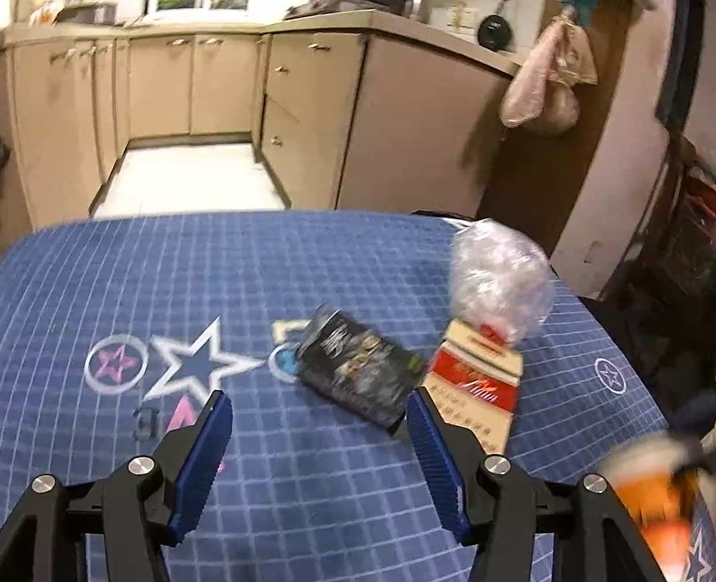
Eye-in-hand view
Estimate how far from the lens point (341, 375) is. (in centimeters) Answer: 18.3
How far is point (281, 128) from me, looking through this camera? (in centimeters) Answer: 136.7
I want to know how far point (357, 281) is from the camera. (in centimeters) Answer: 28.0
From this vantage point, how far off is point (284, 273)? (in centimeters) Answer: 26.8
How much distance separates the camera from point (579, 63)? (in centimeters) Answer: 62.6
What depth does the camera see point (589, 225) at? (in centimeters) Answer: 94.8
